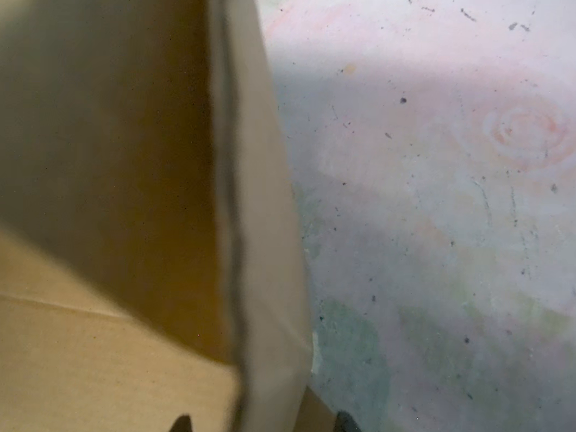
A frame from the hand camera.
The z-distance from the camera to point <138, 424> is 14.8 cm.
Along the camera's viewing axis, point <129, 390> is 15.2 cm out.
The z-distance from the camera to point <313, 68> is 20.3 cm.
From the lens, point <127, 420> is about 14.9 cm away.
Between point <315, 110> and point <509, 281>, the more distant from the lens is point <315, 110>.
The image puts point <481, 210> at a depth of 17.2 cm.
